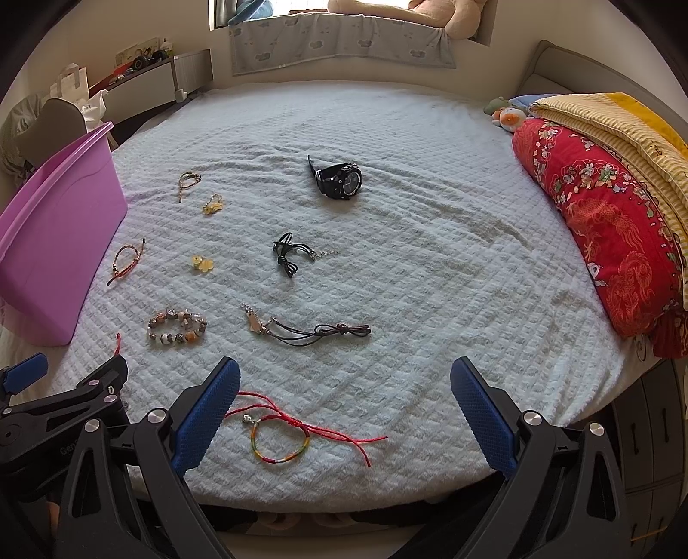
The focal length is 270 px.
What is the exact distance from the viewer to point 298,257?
31.5 cm

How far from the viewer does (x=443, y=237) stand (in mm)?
356

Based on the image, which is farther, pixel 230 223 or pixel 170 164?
pixel 170 164

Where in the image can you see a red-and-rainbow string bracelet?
(284, 439)

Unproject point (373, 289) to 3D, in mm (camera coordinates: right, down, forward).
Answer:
(31, -4, 295)

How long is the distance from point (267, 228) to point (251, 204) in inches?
2.57

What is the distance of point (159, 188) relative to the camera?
39.8 cm

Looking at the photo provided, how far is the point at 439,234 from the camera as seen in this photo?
35.9 cm

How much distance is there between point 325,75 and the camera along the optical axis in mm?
996

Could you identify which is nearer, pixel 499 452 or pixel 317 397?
pixel 499 452

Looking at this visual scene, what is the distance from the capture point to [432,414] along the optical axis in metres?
0.22

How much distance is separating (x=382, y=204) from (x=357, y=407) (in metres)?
0.29

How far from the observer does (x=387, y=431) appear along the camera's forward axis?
20.9 cm

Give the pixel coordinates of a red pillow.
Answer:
[602, 224]

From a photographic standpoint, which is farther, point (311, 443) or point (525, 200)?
point (525, 200)

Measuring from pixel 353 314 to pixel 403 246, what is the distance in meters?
0.13

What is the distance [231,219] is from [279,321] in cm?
18.4

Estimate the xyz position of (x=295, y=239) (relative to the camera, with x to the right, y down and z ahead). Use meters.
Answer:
(-0.064, -0.070, 0.332)

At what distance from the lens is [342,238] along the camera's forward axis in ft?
1.10
